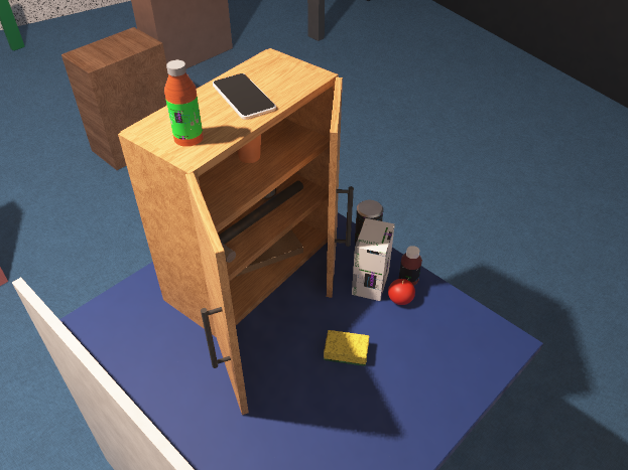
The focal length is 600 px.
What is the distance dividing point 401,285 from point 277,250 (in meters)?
0.321

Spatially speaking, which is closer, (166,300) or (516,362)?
(516,362)

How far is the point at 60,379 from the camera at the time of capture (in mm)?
2025

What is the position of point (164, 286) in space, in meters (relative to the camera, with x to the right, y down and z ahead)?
(-0.341, 0.117, 1.370)

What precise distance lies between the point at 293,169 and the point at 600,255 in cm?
169.7

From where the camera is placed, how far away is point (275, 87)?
1214mm

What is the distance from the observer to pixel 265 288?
1429 mm

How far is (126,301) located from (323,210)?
0.524 metres

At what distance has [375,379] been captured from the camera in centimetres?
126.9

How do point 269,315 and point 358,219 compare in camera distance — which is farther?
point 358,219

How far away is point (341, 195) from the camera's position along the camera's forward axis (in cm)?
271.2

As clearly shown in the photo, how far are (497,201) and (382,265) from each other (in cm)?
151.7

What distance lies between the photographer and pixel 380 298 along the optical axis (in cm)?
141.6

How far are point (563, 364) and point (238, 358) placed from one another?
1.426 m

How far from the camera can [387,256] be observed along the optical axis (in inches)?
53.64

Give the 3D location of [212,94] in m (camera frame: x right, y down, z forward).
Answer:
(-0.203, -0.281, 1.195)

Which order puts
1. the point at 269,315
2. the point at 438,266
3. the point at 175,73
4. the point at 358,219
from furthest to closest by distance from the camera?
the point at 438,266
the point at 358,219
the point at 269,315
the point at 175,73

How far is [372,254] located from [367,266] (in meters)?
0.043

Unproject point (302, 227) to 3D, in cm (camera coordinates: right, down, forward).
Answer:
(-2.9, -1.9, 157.8)

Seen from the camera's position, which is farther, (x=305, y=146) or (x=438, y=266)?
(x=438, y=266)

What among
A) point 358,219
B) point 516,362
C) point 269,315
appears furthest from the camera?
point 358,219

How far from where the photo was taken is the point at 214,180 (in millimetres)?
1240

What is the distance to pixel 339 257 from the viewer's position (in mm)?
1526
